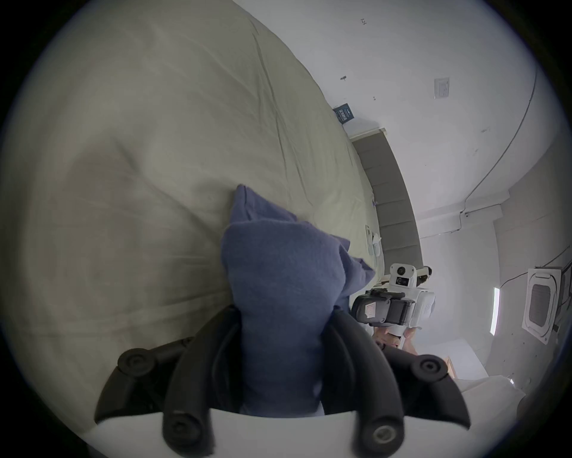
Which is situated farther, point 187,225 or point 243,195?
point 243,195

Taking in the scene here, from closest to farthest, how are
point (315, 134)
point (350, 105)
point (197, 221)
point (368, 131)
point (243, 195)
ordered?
point (197, 221) → point (243, 195) → point (315, 134) → point (350, 105) → point (368, 131)

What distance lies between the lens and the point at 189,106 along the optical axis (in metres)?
0.088

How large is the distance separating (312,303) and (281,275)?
0.071 ft

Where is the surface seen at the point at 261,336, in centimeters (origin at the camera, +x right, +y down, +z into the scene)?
(-1.2, 5.3, 7.3)

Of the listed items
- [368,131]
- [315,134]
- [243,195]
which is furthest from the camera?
[368,131]

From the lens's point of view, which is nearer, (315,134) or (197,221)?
(197,221)

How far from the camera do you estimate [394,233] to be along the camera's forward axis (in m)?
0.977

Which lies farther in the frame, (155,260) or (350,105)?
(350,105)

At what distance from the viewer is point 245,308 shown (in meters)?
0.080

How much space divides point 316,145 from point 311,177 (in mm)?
111

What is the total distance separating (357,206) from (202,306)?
2.024 ft

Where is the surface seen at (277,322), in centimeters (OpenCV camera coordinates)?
(-0.4, 4.5, 7.5)

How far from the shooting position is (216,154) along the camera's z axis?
10.8 cm

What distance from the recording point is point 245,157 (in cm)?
13.4

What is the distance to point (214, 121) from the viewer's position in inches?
4.26

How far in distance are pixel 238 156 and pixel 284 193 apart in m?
0.067

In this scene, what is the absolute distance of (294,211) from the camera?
7.35 inches

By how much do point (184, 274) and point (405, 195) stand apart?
1.272 m

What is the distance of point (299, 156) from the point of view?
0.759 ft

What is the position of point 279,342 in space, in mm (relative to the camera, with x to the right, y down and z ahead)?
(-4, 55, 71)

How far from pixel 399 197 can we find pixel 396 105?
29.80 inches

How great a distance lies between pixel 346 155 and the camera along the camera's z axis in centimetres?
64.1
